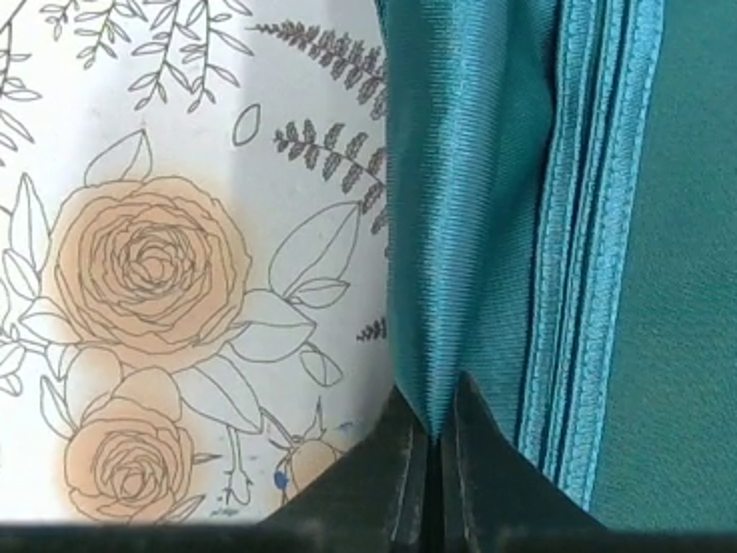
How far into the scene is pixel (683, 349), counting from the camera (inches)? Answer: 6.5 in.
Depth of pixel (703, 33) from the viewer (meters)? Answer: The depth is 0.160 m.
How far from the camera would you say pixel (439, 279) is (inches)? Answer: Somewhere near 4.9 in.
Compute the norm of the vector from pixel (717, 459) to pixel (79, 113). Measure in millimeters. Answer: I'd say 153 mm.
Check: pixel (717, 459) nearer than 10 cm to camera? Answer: no
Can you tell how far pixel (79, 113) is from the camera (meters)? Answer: The depth is 0.165 m.
